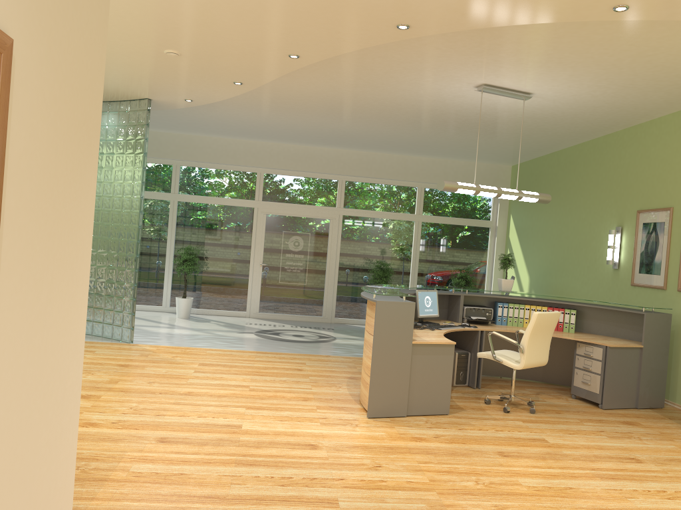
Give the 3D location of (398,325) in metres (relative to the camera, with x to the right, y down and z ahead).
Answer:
(0.53, 0.64, 5.42)

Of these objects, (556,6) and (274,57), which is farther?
(274,57)

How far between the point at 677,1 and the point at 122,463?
4.80m

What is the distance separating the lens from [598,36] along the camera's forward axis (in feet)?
16.5

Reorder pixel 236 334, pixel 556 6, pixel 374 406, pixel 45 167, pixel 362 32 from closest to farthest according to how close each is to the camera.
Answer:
pixel 45 167 < pixel 556 6 < pixel 362 32 < pixel 374 406 < pixel 236 334

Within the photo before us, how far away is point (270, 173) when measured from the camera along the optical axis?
11.8 meters

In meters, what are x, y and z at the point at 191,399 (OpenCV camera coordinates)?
(-1.39, 1.36, 5.53)

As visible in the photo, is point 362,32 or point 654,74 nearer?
point 362,32

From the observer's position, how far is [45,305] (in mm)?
2414

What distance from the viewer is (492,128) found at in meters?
8.86

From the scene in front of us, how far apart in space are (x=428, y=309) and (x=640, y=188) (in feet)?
11.1

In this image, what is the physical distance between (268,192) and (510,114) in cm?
541

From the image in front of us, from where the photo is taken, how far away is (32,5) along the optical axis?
2.08 m

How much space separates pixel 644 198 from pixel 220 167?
7555 mm

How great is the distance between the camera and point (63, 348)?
8.74ft

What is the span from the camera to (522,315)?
24.4 ft

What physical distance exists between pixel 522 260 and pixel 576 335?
438 cm

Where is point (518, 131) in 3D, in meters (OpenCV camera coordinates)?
(2.69, -1.87, 8.90)

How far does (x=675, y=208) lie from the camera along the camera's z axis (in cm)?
704

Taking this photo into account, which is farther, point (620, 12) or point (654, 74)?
point (654, 74)

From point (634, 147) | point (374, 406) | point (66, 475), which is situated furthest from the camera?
point (634, 147)

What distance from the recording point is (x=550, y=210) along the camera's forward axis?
1028cm

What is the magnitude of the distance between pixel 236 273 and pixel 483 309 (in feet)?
19.1
